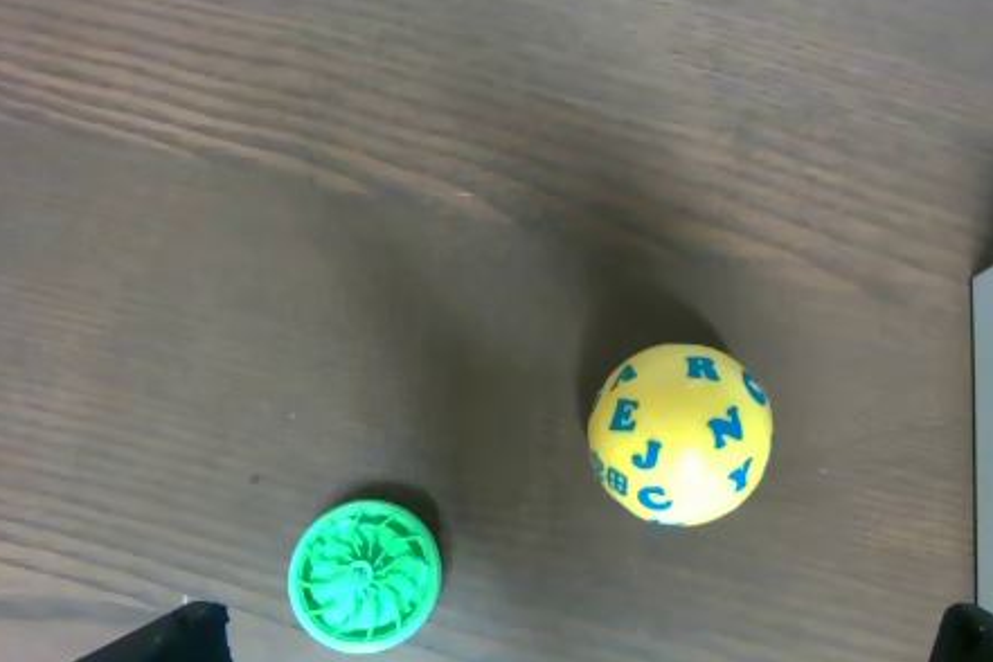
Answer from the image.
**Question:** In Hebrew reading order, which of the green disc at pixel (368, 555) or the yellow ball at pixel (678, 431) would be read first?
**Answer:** the yellow ball

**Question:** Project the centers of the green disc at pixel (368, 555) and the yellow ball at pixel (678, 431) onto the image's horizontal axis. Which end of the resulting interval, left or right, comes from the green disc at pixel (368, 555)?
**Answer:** left

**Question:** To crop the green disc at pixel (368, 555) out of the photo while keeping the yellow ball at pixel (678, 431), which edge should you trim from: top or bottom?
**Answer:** bottom

